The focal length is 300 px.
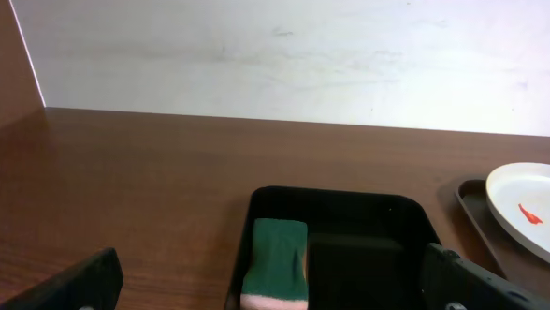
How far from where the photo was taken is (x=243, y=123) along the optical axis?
62.2 cm

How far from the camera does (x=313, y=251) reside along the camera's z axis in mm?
331

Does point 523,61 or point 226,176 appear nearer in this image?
point 226,176

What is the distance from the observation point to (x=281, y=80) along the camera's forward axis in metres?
0.603

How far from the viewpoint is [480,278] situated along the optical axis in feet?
0.235

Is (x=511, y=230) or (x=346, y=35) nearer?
(x=511, y=230)

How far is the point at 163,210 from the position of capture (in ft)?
1.247

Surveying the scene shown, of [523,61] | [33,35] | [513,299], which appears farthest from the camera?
[33,35]

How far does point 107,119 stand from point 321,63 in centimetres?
44.7

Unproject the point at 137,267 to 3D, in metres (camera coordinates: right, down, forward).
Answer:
(-0.139, 0.113, 0.303)

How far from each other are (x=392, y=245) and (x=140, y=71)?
22.12 inches

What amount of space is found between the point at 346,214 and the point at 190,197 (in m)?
0.203

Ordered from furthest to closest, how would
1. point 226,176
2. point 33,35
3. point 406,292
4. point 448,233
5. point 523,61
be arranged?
point 33,35
point 523,61
point 226,176
point 448,233
point 406,292

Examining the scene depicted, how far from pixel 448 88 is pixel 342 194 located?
0.385 m

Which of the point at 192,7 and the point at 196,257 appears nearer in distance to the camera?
the point at 196,257

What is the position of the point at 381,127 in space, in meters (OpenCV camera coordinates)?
(0.218, -0.056, 0.624)

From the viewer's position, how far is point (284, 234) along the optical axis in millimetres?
312

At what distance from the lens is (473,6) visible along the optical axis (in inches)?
20.23

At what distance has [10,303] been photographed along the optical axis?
0.061 meters

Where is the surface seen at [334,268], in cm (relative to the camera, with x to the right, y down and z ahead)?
(6.1, 11.6, 31.1)

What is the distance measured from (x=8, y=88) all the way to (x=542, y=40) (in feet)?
3.249

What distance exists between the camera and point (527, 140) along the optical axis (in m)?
0.597

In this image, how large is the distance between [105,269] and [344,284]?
25.6cm
